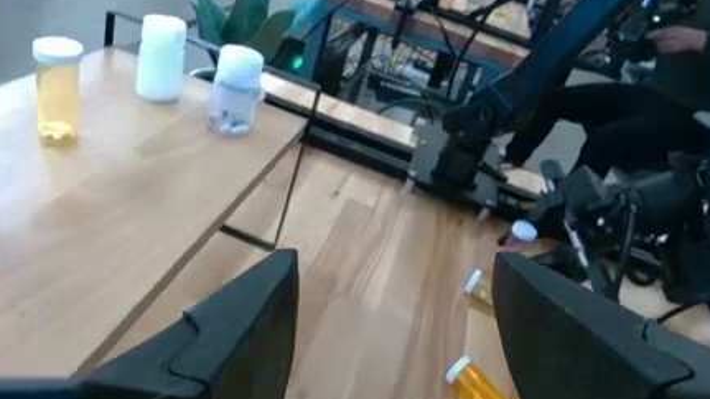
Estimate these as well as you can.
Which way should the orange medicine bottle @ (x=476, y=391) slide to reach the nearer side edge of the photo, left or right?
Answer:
Right.
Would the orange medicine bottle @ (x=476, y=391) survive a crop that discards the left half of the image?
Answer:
Yes.
